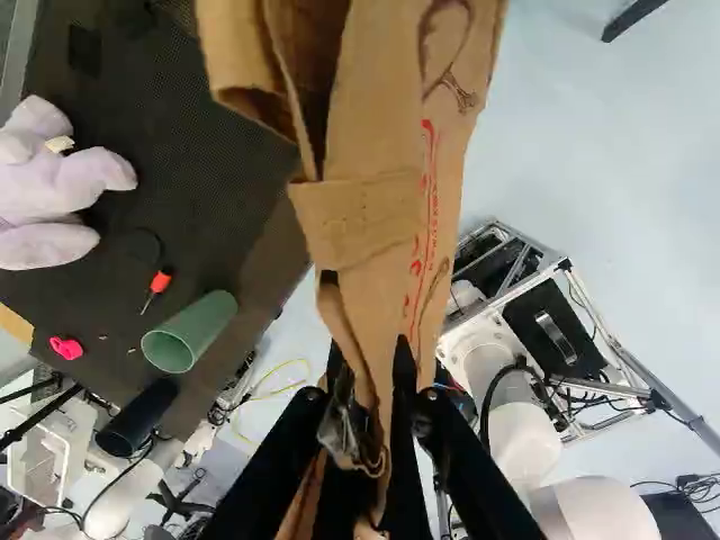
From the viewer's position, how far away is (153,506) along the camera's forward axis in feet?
7.122

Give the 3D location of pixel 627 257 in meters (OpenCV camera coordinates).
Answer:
(1.033, -0.102, 1.065)

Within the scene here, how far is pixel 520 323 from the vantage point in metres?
0.667

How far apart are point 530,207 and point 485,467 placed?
1.165m

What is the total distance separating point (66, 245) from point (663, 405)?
1.142 m

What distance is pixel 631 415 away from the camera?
2.262ft

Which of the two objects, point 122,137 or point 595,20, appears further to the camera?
point 595,20

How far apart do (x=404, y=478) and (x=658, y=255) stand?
4.919 ft

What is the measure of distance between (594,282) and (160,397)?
1.565m

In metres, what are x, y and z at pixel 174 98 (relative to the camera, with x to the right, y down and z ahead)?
(-0.329, -0.310, 0.444)

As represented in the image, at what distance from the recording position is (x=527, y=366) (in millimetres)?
645

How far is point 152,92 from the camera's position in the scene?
443 mm

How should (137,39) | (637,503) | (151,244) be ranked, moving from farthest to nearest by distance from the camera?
(151,244) → (137,39) → (637,503)

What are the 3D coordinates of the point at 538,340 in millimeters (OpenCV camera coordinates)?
(424, 147, 678)

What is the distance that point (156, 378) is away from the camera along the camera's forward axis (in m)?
0.716

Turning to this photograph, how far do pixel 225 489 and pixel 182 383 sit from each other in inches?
78.26

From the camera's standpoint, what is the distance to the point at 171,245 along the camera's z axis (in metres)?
0.553

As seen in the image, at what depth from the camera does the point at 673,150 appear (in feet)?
2.981

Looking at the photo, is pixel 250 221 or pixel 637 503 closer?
pixel 637 503

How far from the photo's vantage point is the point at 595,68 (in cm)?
85.2

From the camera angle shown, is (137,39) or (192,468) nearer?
(137,39)

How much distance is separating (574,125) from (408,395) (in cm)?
121.2

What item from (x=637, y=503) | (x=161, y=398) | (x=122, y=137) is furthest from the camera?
(x=161, y=398)
